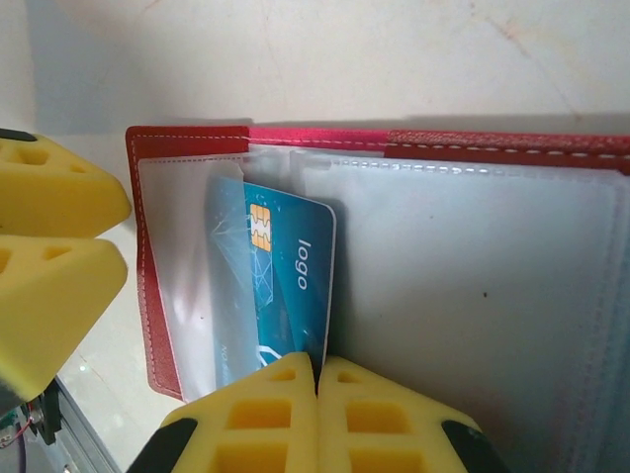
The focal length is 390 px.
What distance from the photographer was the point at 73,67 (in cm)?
16.6

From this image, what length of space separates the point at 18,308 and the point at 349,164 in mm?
80

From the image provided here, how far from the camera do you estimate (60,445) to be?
32.3 cm

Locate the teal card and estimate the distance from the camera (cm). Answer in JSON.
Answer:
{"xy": [285, 287], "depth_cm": 9.5}

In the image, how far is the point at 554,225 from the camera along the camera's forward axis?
0.208ft

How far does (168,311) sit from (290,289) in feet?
0.225

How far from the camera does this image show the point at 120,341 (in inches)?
7.65

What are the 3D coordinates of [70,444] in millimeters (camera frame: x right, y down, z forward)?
(-192, 164, 302)

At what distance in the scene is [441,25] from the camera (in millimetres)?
69

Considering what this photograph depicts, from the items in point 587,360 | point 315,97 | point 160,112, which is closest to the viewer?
point 587,360

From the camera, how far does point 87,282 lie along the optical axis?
3.94 inches

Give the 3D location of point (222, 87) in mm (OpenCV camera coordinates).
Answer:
(-26, -42, 108)

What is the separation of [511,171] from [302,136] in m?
0.046

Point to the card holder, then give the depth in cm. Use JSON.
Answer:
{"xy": [512, 145], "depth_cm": 6.4}

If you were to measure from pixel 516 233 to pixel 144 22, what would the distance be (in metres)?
0.128

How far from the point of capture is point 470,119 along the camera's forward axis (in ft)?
0.225

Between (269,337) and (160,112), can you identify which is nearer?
(269,337)

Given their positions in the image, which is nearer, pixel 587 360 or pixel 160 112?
pixel 587 360

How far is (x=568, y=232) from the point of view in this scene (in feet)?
0.204
